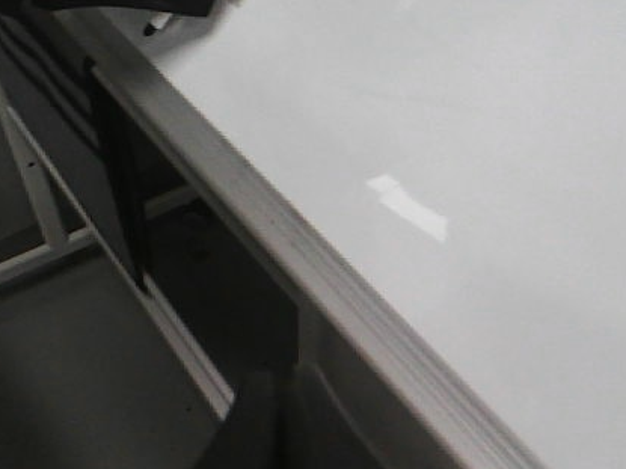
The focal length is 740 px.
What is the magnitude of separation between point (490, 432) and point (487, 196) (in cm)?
7.2

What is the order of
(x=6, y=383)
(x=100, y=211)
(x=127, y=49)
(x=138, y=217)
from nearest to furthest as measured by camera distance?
(x=127, y=49), (x=138, y=217), (x=100, y=211), (x=6, y=383)

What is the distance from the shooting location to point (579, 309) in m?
0.22

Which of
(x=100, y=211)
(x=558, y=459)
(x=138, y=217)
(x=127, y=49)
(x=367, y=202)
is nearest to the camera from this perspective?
(x=558, y=459)

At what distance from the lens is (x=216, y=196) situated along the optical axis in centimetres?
31.8

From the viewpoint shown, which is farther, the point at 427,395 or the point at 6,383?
the point at 6,383

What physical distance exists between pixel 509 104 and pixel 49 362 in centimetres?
117.0

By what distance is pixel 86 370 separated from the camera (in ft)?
4.06

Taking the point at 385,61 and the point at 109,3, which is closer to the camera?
the point at 385,61

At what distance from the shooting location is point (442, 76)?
0.26 m

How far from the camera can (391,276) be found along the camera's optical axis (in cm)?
25.4

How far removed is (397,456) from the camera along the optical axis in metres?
0.28

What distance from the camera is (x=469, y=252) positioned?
23.9 cm

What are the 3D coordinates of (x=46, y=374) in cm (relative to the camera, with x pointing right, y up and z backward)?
(-45.2, -23.7, -124.3)

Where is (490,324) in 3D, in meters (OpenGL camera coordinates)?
(0.055, -0.028, -0.230)

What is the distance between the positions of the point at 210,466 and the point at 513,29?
0.658ft

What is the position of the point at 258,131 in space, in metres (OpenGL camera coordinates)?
(-0.022, 0.042, -0.302)

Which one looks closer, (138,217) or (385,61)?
(385,61)

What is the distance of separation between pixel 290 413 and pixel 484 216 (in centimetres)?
15.6

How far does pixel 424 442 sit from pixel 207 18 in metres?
0.20

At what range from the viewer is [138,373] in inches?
48.15

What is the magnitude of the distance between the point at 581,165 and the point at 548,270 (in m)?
0.03

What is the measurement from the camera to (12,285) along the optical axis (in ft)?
4.47
